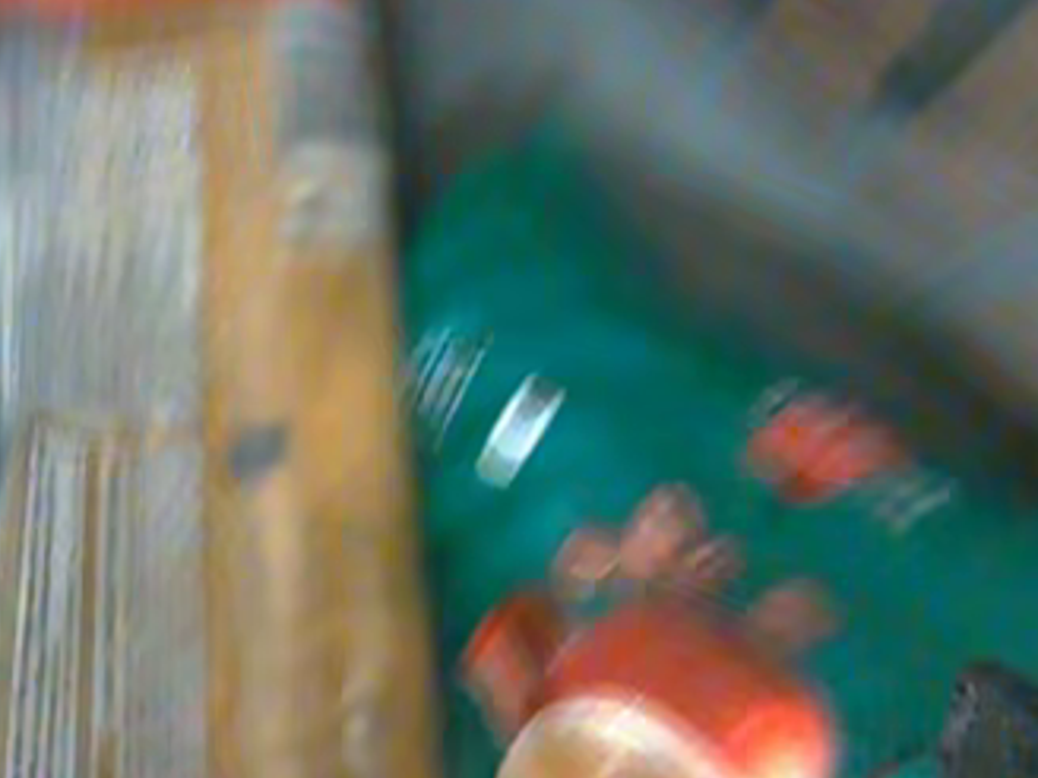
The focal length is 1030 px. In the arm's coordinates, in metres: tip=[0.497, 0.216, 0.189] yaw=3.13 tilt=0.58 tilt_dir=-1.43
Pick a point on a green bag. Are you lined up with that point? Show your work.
Green bag: at (587, 403)
Spot straight below the gripper: (489, 598)
Gap right in the image ≈ 0.019 m
Gap up in the image ≈ 0.036 m
Image right, in the arm's axes = (cos(yaw), sin(yaw)) = (cos(3.13), sin(3.13)) = (-1.000, 0.012)
Image up, in the arm's axes = (-sin(yaw), cos(yaw)) = (-0.012, -1.000)
Move = gap right × image right + gap up × image up = 0.019 × (-1.000, 0.012) + 0.036 × (-0.012, -1.000) = (-0.019, -0.036) m
New position = tip + move = (0.497, 0.216) + (-0.019, -0.036) = (0.478, 0.180) m
Distance to move = √((-0.019)² + (-0.036)²) = 0.041 m
Lined up (within 0.02 m)? 0.041 ≥ 0.02, so no
